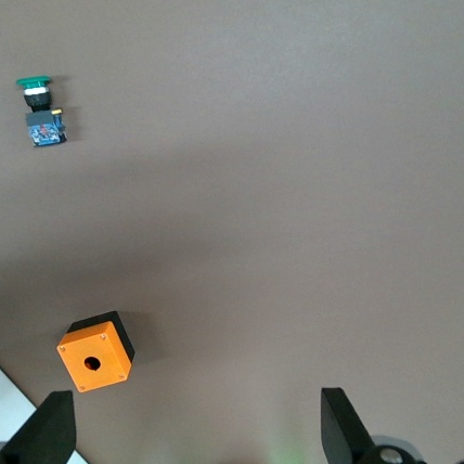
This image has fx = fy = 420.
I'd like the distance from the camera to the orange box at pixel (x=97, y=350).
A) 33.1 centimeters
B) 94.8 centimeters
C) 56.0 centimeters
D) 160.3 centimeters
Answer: C)
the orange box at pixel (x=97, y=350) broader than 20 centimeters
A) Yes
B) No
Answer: B)
